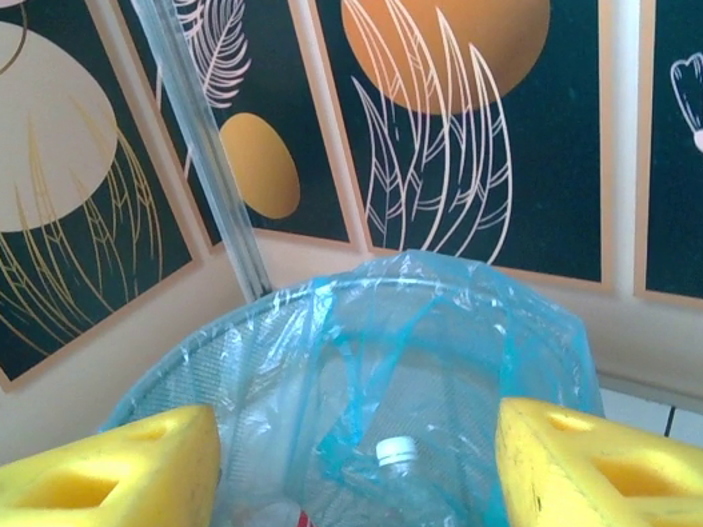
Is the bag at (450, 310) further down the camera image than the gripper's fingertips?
No.

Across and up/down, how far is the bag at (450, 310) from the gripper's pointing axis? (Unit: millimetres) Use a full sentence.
To center the bag at (450, 310) on the tool axis, the gripper moves 66 mm right and 120 mm down.

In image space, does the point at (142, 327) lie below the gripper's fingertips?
No.

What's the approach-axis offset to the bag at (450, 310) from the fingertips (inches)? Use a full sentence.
Along the tool axis, the bag at (450, 310) sits beyond the tool tip by 8.3 in.

